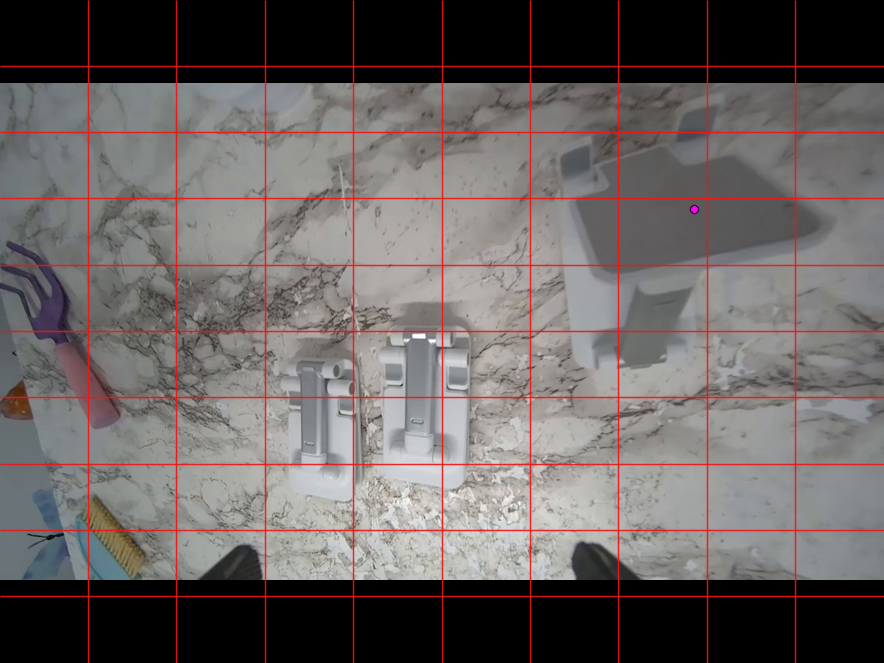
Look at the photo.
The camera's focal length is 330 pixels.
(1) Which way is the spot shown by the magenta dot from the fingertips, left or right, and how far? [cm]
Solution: right: 10.6
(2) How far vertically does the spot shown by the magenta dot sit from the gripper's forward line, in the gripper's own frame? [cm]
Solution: up: 8.4
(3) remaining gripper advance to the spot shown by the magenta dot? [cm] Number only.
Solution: 7.6
